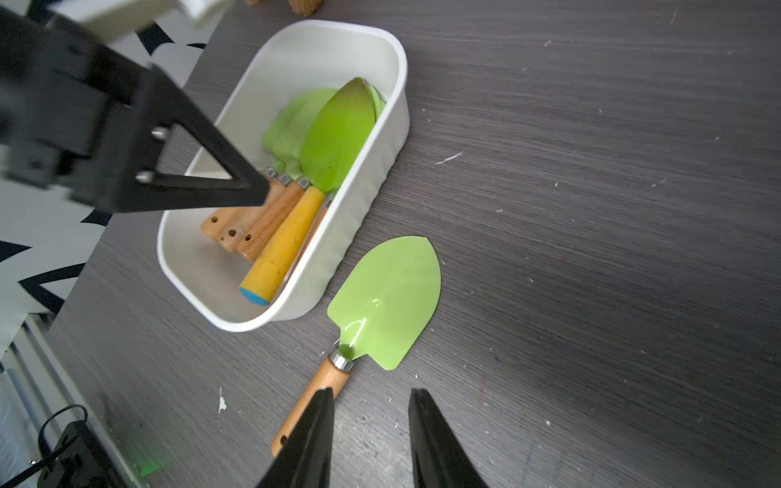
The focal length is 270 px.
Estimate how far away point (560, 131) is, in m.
0.210
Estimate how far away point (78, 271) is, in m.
0.422
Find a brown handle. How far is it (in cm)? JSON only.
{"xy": [256, 238], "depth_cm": 24.7}
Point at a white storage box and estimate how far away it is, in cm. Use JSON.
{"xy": [318, 53], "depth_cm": 26.0}
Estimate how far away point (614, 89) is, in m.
0.204
